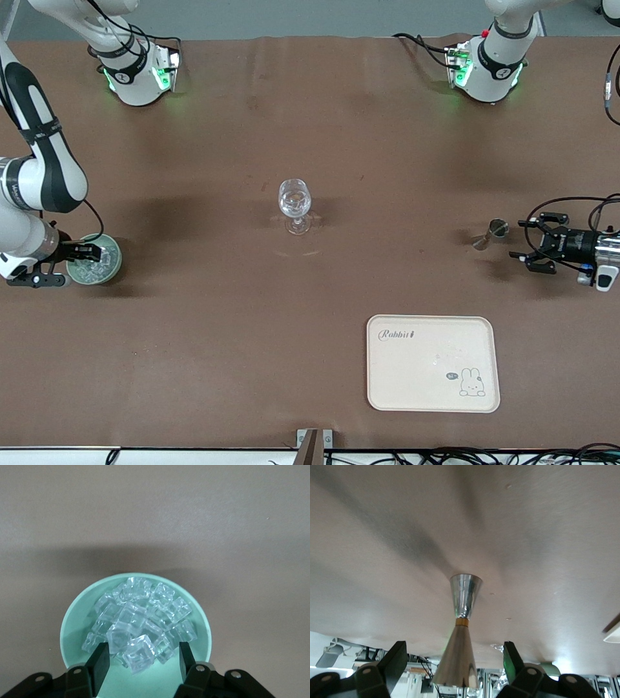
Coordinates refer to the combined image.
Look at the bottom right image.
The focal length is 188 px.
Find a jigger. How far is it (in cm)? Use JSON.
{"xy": [461, 629], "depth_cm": 19.5}
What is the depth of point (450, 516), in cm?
14.1
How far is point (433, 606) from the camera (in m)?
0.32
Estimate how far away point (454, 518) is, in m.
0.14
